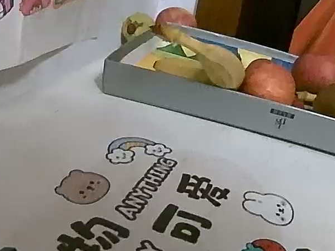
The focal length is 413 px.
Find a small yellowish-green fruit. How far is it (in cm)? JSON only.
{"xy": [136, 26], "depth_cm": 57.9}
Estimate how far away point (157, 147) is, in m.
0.341
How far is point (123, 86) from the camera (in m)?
0.416
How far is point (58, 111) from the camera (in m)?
0.369
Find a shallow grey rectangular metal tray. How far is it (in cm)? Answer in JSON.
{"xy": [329, 122], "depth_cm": 37.1}
